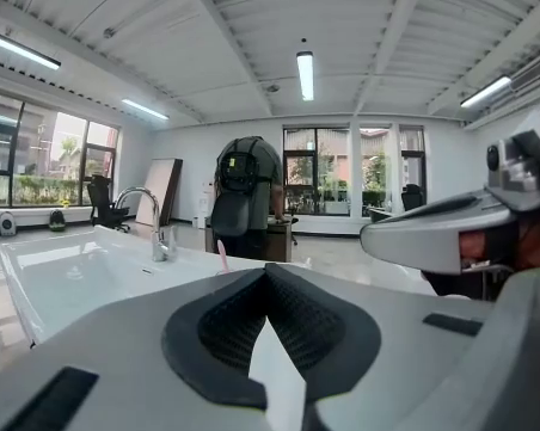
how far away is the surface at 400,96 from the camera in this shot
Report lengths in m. 2.41 metres
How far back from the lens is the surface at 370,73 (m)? 1.83 metres
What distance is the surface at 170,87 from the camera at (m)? 2.29 metres
